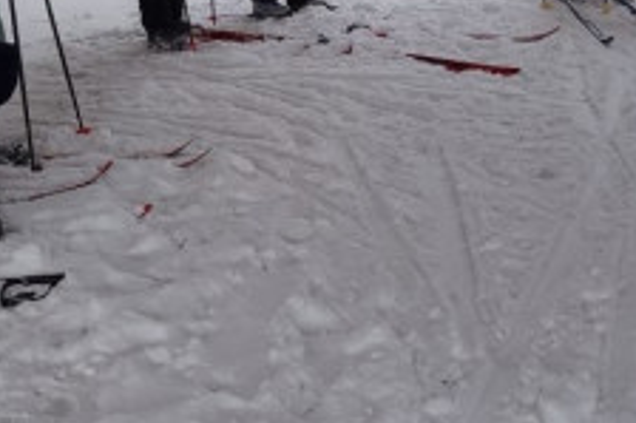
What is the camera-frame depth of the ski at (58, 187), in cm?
429.7
